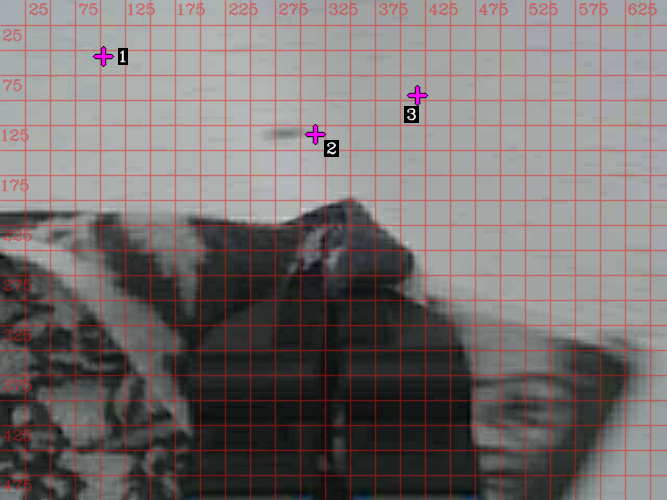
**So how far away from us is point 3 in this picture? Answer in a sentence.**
Measured from the camera, point 3 is 281 mm away.

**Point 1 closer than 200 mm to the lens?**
no

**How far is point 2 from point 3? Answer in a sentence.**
distance from point 2 to point 3 is roughly 46 mm

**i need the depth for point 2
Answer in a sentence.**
Relative to the camera, point 2 sits at a depth of 280 mm.

